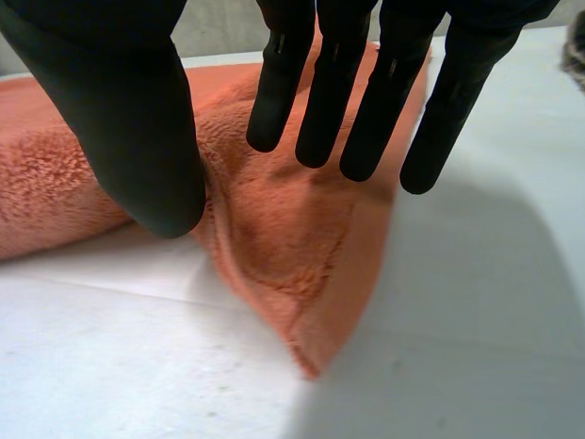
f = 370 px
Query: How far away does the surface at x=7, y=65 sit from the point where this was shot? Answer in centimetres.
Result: That's 77.1 centimetres.
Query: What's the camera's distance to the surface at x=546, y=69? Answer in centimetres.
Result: Close to 30.6 centimetres.
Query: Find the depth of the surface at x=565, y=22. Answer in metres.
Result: Looks like 0.478 metres.
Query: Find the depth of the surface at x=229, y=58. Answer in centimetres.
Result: I'd estimate 59.5 centimetres.
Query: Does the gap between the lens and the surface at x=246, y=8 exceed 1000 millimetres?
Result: no
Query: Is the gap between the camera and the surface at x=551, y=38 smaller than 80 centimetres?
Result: yes
